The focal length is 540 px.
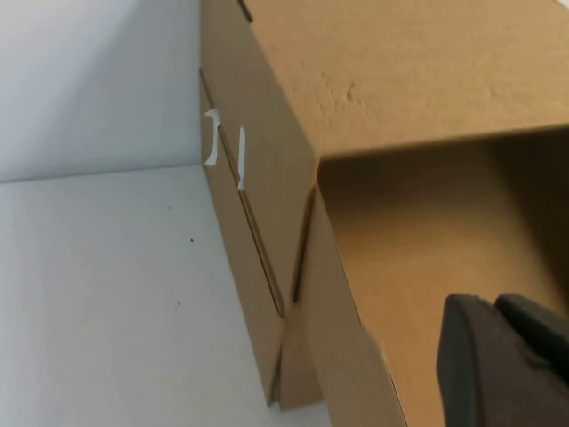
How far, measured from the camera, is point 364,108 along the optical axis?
326 mm

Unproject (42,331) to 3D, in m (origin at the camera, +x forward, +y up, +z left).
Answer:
(0.522, -0.106, 0.227)

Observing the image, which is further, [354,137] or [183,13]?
[183,13]

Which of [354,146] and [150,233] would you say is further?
[150,233]

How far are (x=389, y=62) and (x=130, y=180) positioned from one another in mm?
413

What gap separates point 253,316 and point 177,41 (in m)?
0.310

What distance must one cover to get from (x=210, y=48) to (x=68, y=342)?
316 mm

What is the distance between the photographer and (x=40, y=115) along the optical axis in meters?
0.607

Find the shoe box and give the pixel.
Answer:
(401, 81)

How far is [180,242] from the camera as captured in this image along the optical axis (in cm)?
61.2

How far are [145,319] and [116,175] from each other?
225 mm

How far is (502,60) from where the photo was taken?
1.248ft

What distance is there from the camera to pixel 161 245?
1.995 ft

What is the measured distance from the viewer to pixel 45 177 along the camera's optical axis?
66.9cm

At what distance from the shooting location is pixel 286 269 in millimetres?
362

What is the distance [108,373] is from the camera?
1.629 feet

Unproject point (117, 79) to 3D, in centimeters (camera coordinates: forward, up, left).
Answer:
(60.2, 15.7, 17.9)

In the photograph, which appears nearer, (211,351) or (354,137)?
(354,137)
